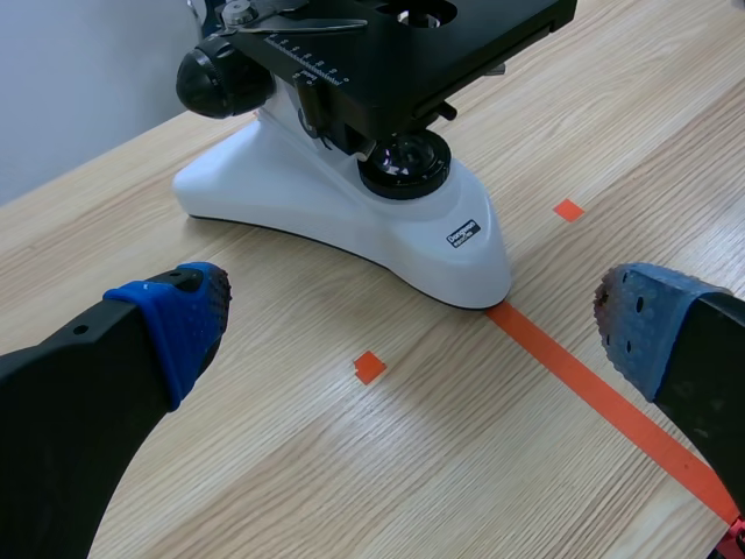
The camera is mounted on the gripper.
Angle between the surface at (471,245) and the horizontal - 22°
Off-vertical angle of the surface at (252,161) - 75°
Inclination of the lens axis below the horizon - 54°
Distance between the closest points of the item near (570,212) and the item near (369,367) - 19.7 cm
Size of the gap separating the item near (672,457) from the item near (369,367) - 8.3 cm
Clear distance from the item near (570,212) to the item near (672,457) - 10.2 cm
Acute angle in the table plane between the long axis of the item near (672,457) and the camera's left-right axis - 51°
